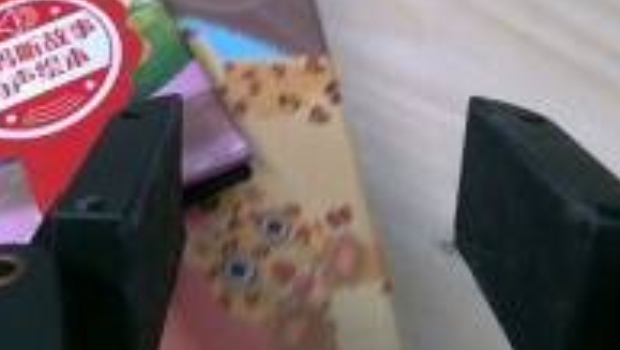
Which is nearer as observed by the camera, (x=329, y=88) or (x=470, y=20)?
(x=329, y=88)

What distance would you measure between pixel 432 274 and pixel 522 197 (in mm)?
61

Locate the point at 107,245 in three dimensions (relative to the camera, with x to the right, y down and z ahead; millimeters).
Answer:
(-19, 7, 66)

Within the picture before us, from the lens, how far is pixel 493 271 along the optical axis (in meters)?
0.10

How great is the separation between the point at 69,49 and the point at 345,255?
2.16 inches

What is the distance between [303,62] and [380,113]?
36 millimetres

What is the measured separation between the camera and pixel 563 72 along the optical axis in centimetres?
16.4

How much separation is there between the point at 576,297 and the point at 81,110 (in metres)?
0.07

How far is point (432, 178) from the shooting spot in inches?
6.00

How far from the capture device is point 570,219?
7.3cm

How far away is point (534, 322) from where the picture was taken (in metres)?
0.08

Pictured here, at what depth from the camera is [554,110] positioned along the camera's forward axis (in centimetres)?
16.0

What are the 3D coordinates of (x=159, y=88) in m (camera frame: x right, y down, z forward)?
(-0.023, -0.013, 0.103)

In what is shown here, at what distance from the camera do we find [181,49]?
10.9 centimetres

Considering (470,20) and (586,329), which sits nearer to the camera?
(586,329)

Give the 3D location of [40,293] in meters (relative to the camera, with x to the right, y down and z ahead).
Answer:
(-0.024, 0.010, 0.061)

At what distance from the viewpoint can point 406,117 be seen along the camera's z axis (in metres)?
0.16

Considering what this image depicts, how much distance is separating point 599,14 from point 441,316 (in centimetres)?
8.6

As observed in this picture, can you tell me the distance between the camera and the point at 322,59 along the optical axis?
0.421 feet

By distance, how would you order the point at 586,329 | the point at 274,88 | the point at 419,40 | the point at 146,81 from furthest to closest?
the point at 419,40 → the point at 274,88 → the point at 146,81 → the point at 586,329

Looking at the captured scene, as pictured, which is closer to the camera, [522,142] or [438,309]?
[522,142]

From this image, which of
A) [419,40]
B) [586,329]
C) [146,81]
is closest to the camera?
[586,329]
